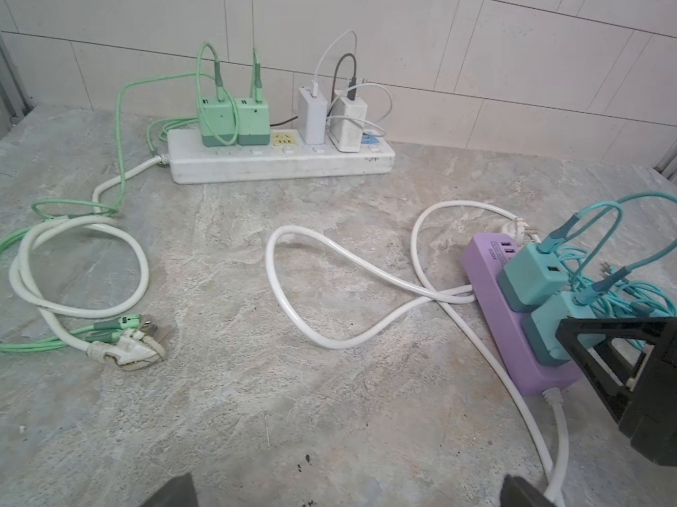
| end effector line-up move for the power strip near x=286, y=159 (inches; positive means right and down) | -3, -1 |
| side offset from the gripper to the teal plug near x=534, y=276 (inches; count right as positive) | 6 |
| tool tip to the teal plug near x=534, y=276 along axis (inches) | 8 |
